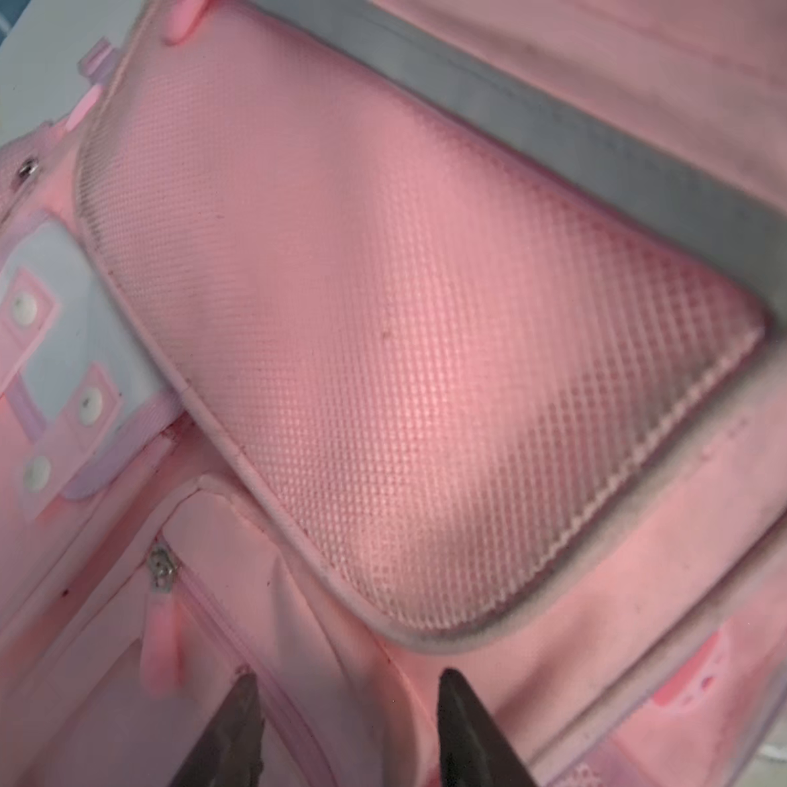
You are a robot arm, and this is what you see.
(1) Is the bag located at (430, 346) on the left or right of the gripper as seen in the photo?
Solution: right
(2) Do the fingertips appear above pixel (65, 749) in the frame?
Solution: yes
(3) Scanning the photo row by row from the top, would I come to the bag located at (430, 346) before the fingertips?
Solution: yes
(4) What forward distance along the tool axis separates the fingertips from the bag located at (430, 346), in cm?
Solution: 3.4
